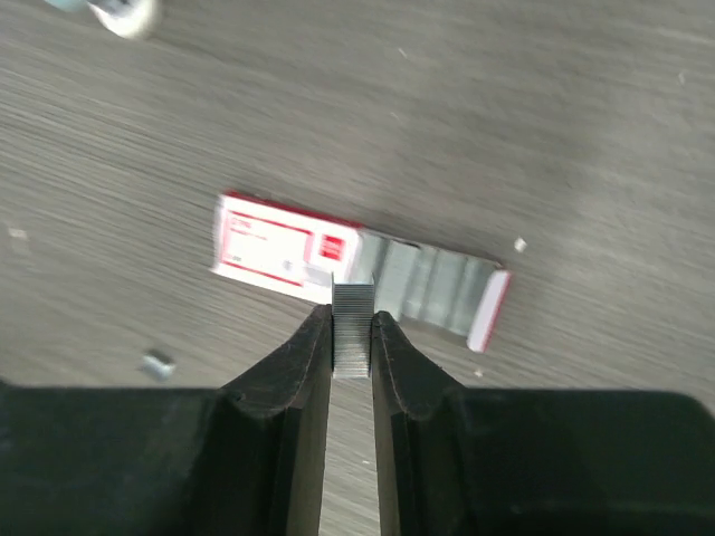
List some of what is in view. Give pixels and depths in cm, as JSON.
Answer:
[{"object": "small pink-and-white box", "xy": [358, 274], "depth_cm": 19.7}]

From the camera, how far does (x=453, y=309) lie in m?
0.199

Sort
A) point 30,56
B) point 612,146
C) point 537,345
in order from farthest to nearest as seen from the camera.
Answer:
1. point 30,56
2. point 537,345
3. point 612,146

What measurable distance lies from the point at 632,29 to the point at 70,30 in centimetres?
25.8

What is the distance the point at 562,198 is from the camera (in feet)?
0.590

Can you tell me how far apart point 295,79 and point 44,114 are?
14.7 cm

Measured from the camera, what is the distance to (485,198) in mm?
187

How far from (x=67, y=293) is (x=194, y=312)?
0.086m

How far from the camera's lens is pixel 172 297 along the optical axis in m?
0.237

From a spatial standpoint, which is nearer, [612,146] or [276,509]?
[276,509]

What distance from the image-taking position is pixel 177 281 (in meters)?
0.234

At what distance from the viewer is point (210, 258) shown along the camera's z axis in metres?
0.226

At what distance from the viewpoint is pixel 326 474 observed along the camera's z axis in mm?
234

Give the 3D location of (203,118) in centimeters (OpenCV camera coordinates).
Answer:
(-7.6, -7.2, 21.2)

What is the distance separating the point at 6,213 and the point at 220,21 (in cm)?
17.4

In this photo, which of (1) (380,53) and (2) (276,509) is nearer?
(2) (276,509)

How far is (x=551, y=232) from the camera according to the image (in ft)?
0.602

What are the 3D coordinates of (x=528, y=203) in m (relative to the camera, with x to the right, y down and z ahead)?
(0.071, -0.027, 0.183)
